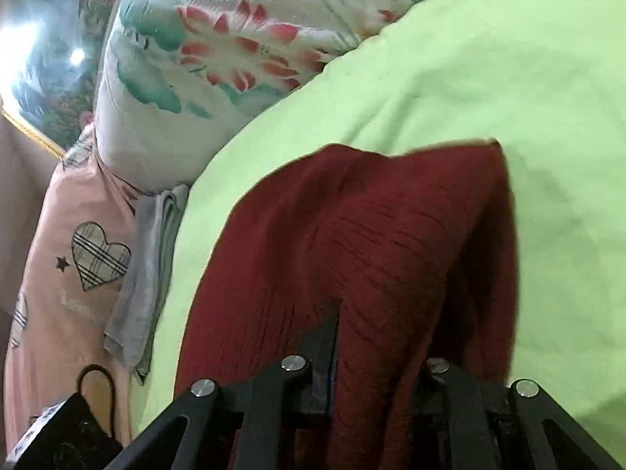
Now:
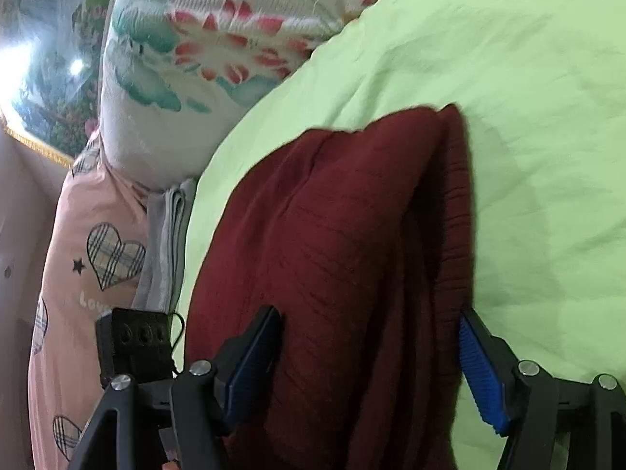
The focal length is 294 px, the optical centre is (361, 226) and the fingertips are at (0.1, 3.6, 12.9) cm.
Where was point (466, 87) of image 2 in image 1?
[506, 124]
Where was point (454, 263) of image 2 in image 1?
[501, 308]
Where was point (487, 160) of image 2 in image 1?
[530, 205]
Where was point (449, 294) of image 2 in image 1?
[497, 338]
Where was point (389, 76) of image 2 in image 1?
[418, 101]
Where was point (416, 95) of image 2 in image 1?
[449, 126]
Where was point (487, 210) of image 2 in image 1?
[530, 257]
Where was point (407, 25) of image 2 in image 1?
[440, 50]
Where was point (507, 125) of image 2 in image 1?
[550, 170]
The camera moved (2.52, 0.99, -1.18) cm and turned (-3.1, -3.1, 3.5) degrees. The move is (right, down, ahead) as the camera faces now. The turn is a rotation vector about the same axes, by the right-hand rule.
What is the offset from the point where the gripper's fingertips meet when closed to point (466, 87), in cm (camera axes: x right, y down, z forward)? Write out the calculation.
Match in image 1: (506, 124)
Lens distortion: too large to triangulate
Depth ≈ 15.0 cm
Right of the camera ≈ 6.1 cm
Down from the camera ≈ -8.1 cm
Offset = (right, down, depth) - fingertips = (6.1, -8.1, 15.0) - (0.1, 3.6, 12.9) = (6.0, -11.7, 2.1) cm
Between the fingers? no
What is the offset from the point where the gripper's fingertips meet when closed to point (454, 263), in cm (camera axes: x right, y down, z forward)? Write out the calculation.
Match in image 1: (501, 308)
Lens distortion: too large to triangulate
Depth ≈ 11.6 cm
Right of the camera = (x - centre x) * depth / focal length = (454 - 361) * 11.6 / 294 = 3.7 cm
Down from the camera = (y - centre y) * depth / focal length = (263 - 226) * 11.6 / 294 = 1.5 cm
Offset = (right, down, depth) - fingertips = (3.7, 1.5, 11.6) - (0.1, 3.6, 12.9) = (3.6, -2.1, -1.3) cm
Between the fingers? no
